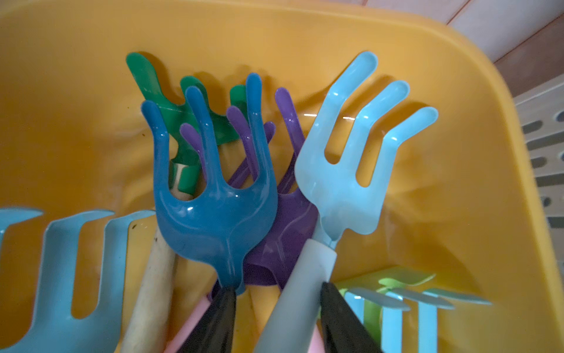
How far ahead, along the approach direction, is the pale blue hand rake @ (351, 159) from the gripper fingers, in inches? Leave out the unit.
2.1
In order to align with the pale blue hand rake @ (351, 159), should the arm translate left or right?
right
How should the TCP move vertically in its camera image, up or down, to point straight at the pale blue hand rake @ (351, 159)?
up
